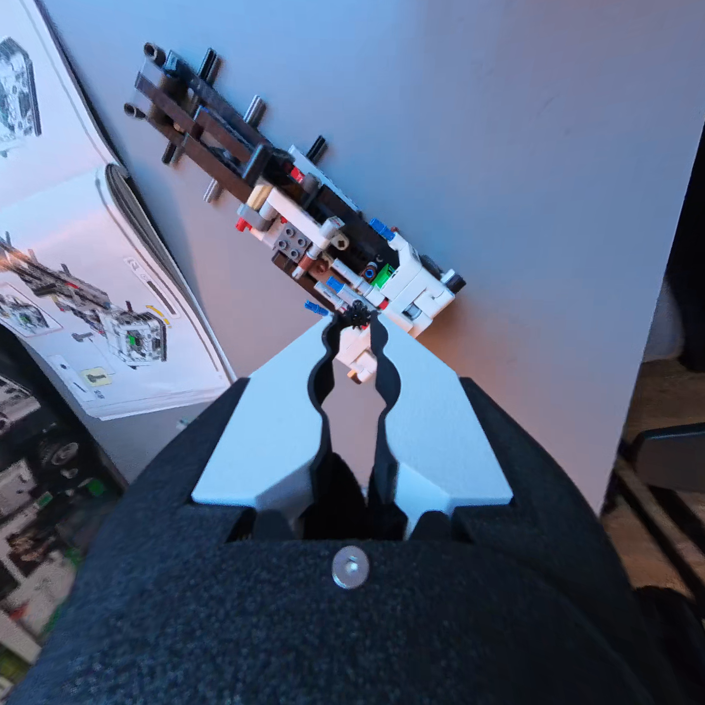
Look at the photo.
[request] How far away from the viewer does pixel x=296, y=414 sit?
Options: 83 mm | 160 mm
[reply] 83 mm
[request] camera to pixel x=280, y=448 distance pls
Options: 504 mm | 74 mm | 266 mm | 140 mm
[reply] 74 mm
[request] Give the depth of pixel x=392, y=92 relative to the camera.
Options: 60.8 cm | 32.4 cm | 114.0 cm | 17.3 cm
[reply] 17.3 cm
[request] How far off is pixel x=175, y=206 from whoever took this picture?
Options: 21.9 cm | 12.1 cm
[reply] 21.9 cm
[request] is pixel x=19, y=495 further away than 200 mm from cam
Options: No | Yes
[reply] Yes
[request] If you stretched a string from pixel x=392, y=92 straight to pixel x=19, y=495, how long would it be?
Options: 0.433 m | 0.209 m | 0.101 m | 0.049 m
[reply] 0.433 m
